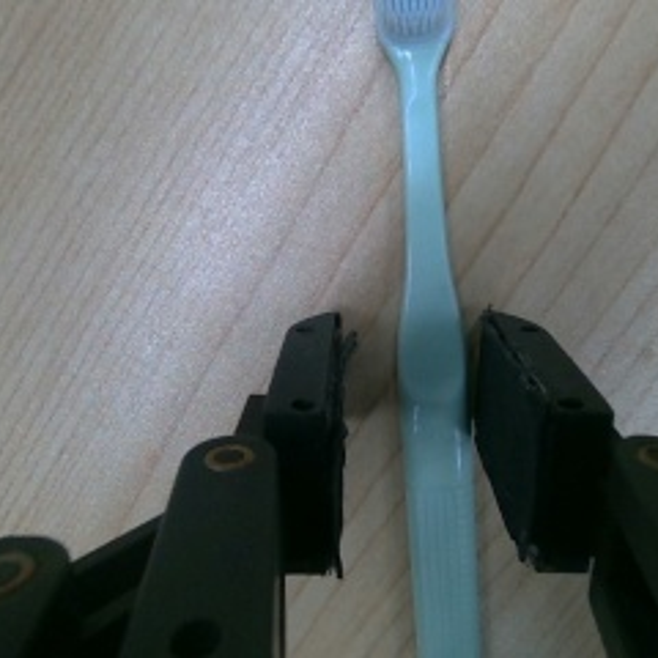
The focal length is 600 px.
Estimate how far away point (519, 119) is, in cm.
9.9
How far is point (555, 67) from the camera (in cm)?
9.7
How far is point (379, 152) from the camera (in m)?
0.102
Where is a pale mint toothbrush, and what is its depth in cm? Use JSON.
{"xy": [431, 275], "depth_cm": 10.4}
